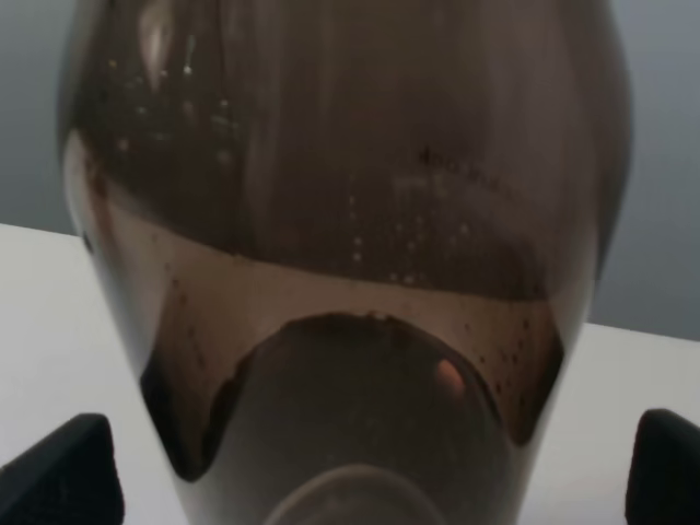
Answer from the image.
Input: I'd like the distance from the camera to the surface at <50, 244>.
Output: That's 0.311 metres.
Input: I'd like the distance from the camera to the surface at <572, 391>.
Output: That's 0.260 metres.
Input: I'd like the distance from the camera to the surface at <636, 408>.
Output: That's 0.254 metres.
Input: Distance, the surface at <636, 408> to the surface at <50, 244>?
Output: The distance is about 0.261 metres.
